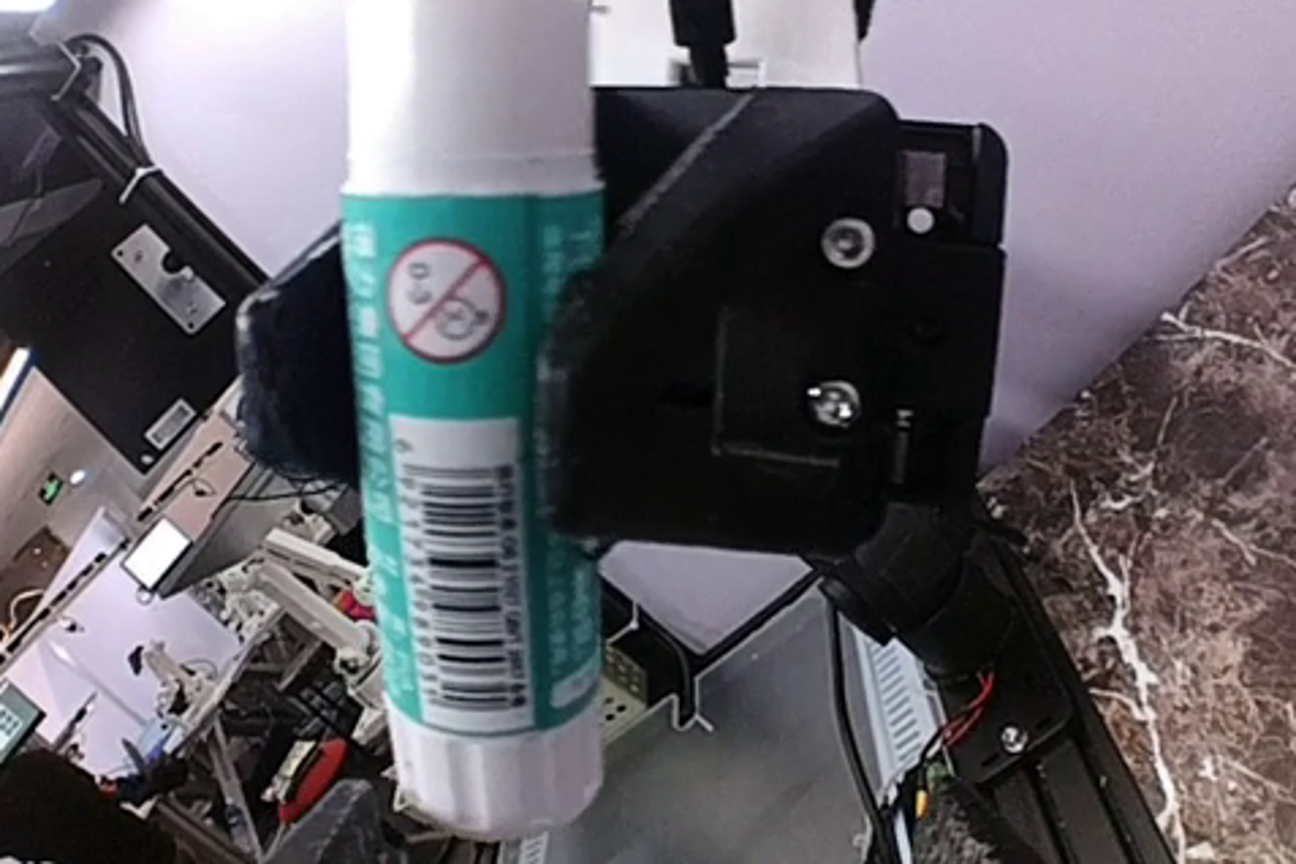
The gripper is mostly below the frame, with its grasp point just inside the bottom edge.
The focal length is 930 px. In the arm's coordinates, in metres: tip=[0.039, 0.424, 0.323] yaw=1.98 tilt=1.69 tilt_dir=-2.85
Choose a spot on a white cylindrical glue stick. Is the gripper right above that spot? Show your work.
White cylindrical glue stick: pixel (474, 216)
Spot straight below the gripper: (649, 827)
Gap right in the image ≈ 0.036 m (measured in the arm's xy plane; from this camera angle, the point appears left of the landing spot)
Gap up in the image ≈ -0.004 m
Image right, in the arm's axes = (cos(yaw), sin(yaw)) = (cos(1.98), sin(1.98)) = (-0.398, 0.917)
Image up, in the arm's axes = (-sin(yaw), cos(yaw)) = (-0.917, -0.398)
Move = gap right × image right + gap up × image up = 0.036 × (-0.398, 0.917) + (-0.004) × (-0.917, -0.398) = (-0.011, 0.035) m
Goal = tip + move = (0.039, 0.424) + (-0.011, 0.035) = (0.028, 0.459) m
Length of the move = √((-0.011)² + 0.035²) = 0.037 m
Lined up (within 0.02 m)? 0.037 ≥ 0.02, so no
